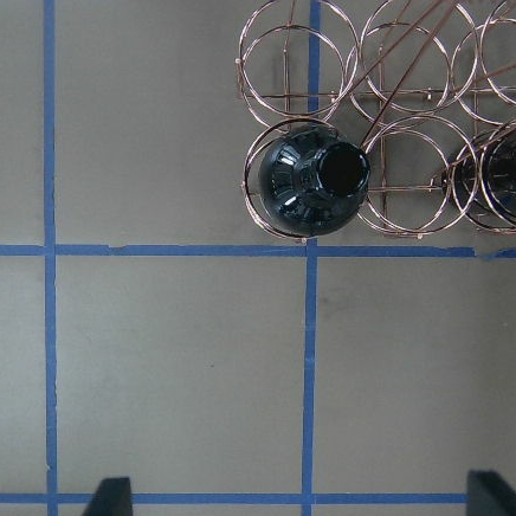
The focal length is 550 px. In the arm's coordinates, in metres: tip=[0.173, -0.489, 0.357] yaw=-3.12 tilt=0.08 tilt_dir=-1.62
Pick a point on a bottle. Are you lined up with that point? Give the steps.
Bottle: at (314, 174)
Spot straight below the gripper: (266, 342)
Offset right in the picture ≈ 0.019 m
Offset up in the picture ≈ 0.111 m
Picture right, in the arm's axes = (cos(yaw), sin(yaw)) = (cos(-3.12), sin(-3.12)) = (-1.000, -0.022)
Picture up, in the arm's axes = (-sin(yaw), cos(yaw)) = (0.022, -1.000)
Move = offset right · picture right + offset up · picture up = 0.019 · (-1.000, -0.022) + 0.111 · (0.022, -1.000) = (-0.017, -0.111) m
New position = tip + move = (0.173, -0.489) + (-0.017, -0.111) = (0.156, -0.600) m
Distance to move = √((-0.017)² + (-0.111)²) = 0.112 m
Lined up (within 0.02 m)? 0.112 ≥ 0.02, so no
